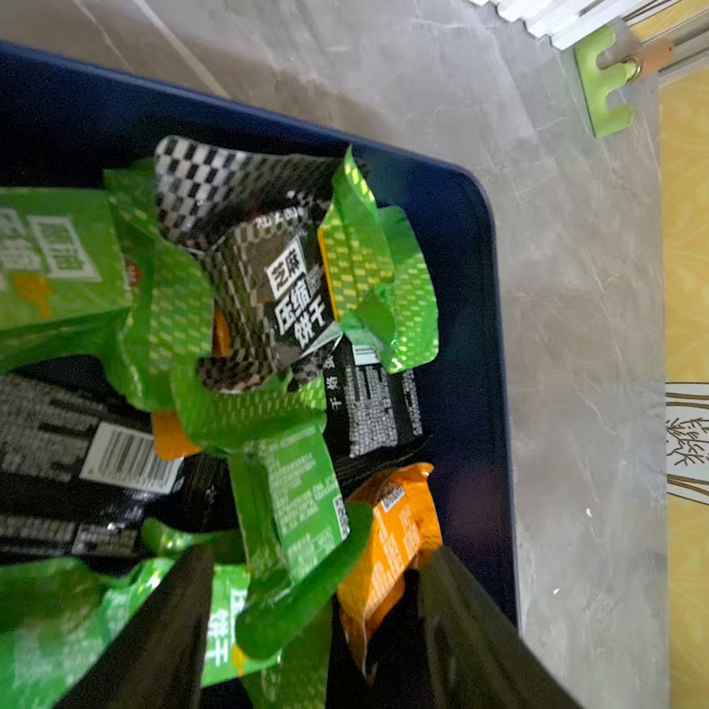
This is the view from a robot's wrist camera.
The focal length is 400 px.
Which way would a fan aimed from the black checkered packet near column 280, row 293 at the green packet near column 18, row 259 push the air, left or right as seen by the camera? Answer: left
Suppose the orange packet near column 398, row 540 and the green packet near column 18, row 259 swapped spots. In the image, which side of the orange packet near column 398, row 540 would the green packet near column 18, row 259 then be on: left or right? Answer: right
If the gripper ignored the item closer to the image's bottom edge, which of the orange packet near column 398, row 540 or the green packet near column 18, row 259 would it pick? Answer: the green packet
If a robot asked for the rightmost of the orange packet near column 398, row 540 and the cookies near column 170, row 344 picked the orange packet near column 398, row 540, did it make a mistake? Answer: no
